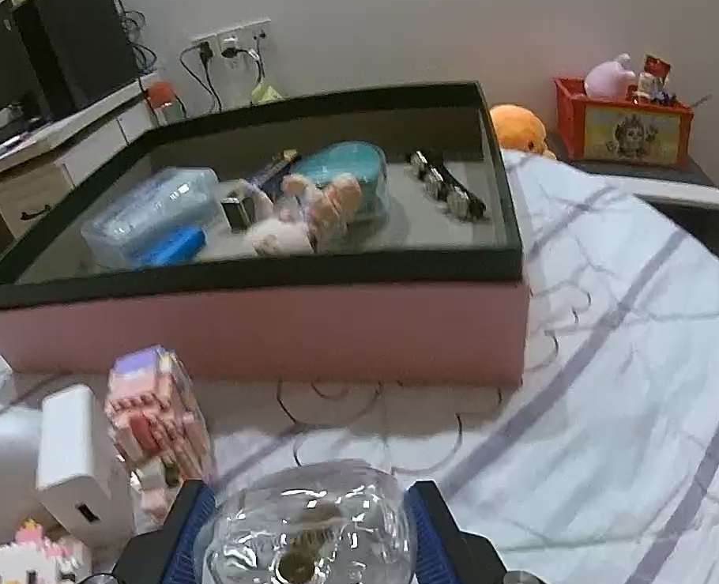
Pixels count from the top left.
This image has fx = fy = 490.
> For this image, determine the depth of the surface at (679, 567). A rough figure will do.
Roughly 11 cm.
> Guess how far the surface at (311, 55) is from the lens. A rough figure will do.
124 cm from the camera.
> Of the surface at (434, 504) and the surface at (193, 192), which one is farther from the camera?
The surface at (193, 192).
